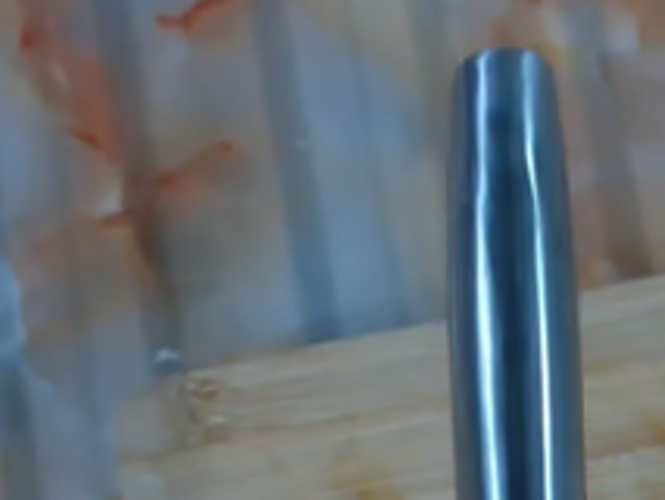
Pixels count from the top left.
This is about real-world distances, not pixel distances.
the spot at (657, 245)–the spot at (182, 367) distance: 0.122 m
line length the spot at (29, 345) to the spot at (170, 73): 0.077 m
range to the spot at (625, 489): 0.316 m
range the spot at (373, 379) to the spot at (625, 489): 0.065 m
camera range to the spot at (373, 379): 0.333 m
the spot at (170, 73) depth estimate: 0.377 m
